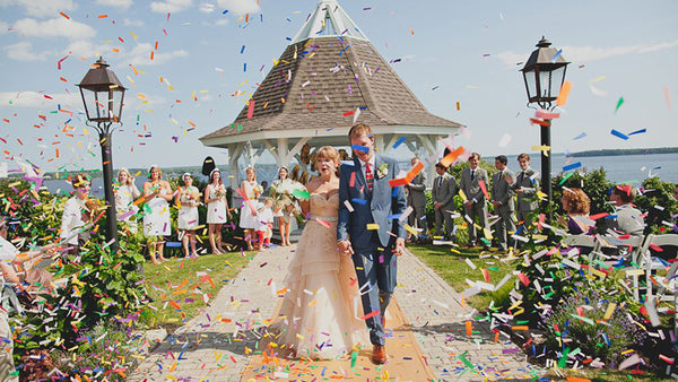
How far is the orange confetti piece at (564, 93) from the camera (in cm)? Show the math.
Edge pixels: (569, 81), (559, 106)
Real span ≈ 35.8 cm
Span in the image = √((569 - 559)² + (106 - 81)²) = 27 px
Focal length ≈ 460 px
Distance from the camera = focal length · real span / span in the image = 460 · 35.8 / 27 = 609.9 cm
